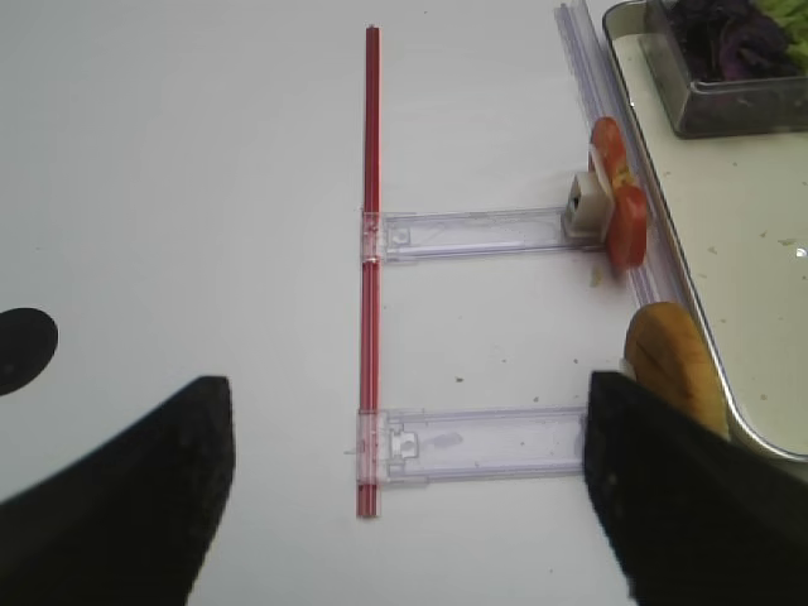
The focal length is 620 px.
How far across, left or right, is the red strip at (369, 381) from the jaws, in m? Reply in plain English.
Lining my fingers up with the red strip at (369, 381) takes a sideways move of 0.018 m left.
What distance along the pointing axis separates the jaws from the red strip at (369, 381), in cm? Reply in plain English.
The forward distance from the fingertips along the tool axis to the red strip at (369, 381) is 17.9 cm.
